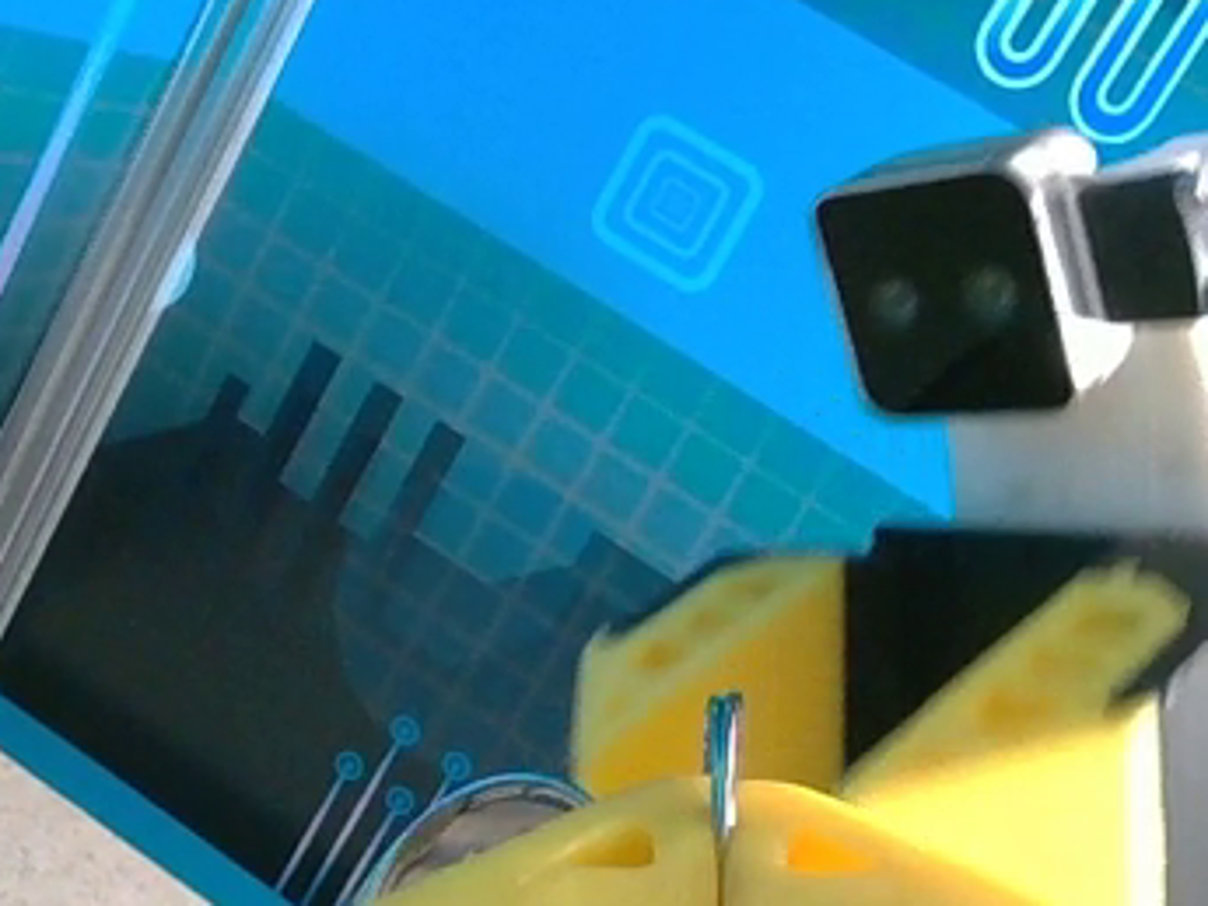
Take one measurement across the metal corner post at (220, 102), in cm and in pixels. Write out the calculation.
Real span ≈ 4.9 cm
Edges: (173, 79), (258, 121)
Apparent span = √((258 − 173)² + (121 − 79)²) = 95 px
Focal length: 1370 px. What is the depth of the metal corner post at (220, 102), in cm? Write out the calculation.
Distance from the camera = focal length × real span ÷ apparent span = 1370 × 4.9 ÷ 95 = 70.7 cm
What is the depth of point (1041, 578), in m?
0.212
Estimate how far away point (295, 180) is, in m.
0.764
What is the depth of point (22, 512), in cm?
80.2
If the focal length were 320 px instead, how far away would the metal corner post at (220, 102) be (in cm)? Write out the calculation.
Distance from the camera = focal length × real span ÷ apparent span = 320 × 4.9 ÷ 95 = 16.5 cm
